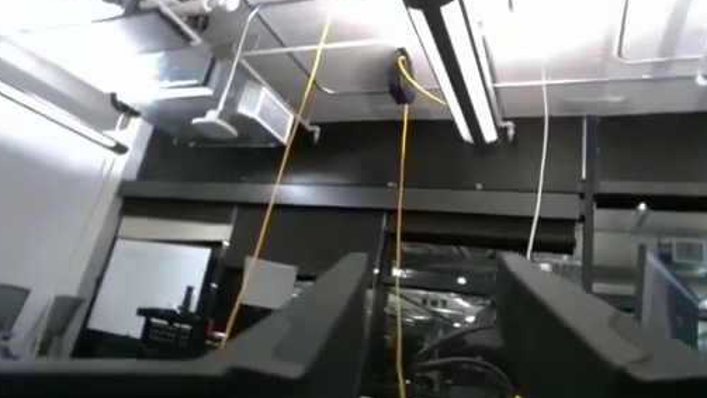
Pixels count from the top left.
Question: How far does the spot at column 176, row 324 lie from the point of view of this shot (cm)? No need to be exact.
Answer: The spot at column 176, row 324 sits about 275 cm away.

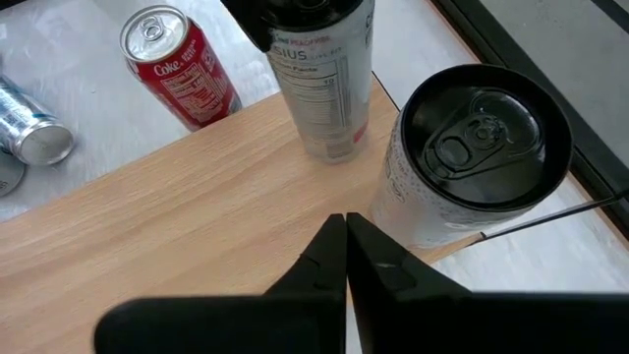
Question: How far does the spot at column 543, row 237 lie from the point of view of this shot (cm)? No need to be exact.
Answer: The spot at column 543, row 237 sits about 28 cm away.

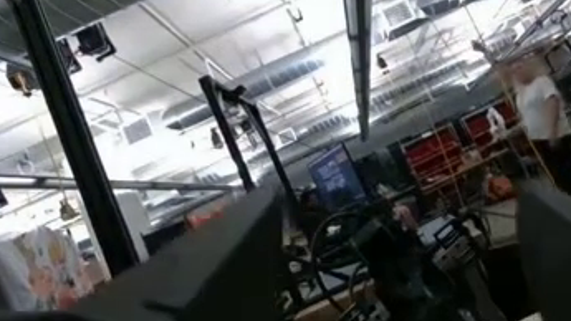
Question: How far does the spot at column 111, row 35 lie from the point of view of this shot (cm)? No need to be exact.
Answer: The spot at column 111, row 35 sits about 312 cm away.

